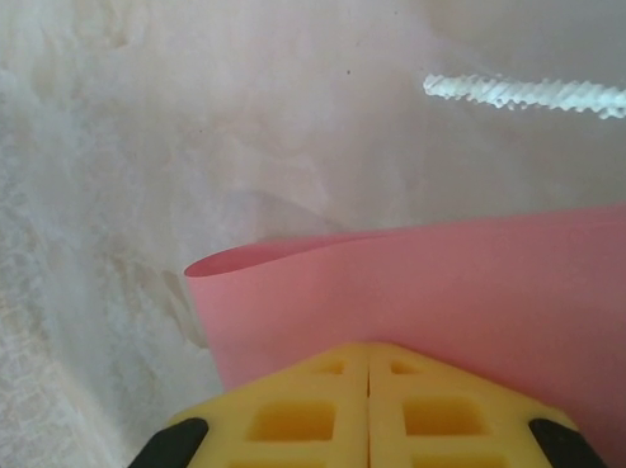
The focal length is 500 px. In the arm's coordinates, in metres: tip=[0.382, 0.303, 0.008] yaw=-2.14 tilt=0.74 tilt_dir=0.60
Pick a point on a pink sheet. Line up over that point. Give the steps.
Pink sheet: pixel (568, 307)
Going straight down, the gripper lands at: (379, 360)
Error right in the image ~ 0.035 m
Error up in the image ~ 0.022 m
Image right, in the arm's axes = (cos(yaw), sin(yaw)) = (cos(-2.14), sin(-2.14)) = (-0.539, -0.842)
Image up, in the arm's axes = (-sin(yaw), cos(yaw)) = (0.842, -0.539)
Move = error right * image right + error up * image up = 0.035 * (-0.539, -0.842) + 0.022 * (0.842, -0.539) = (0.000, -0.041) m
Target = tip + move = (0.382, 0.303) + (0.000, -0.041) = (0.382, 0.262) m
Distance to move = sqrt(0.000**2 + (-0.041)**2) = 0.041 m
Lined up to begin with (within 0.02 m)? 0.041 >= 0.02, so no
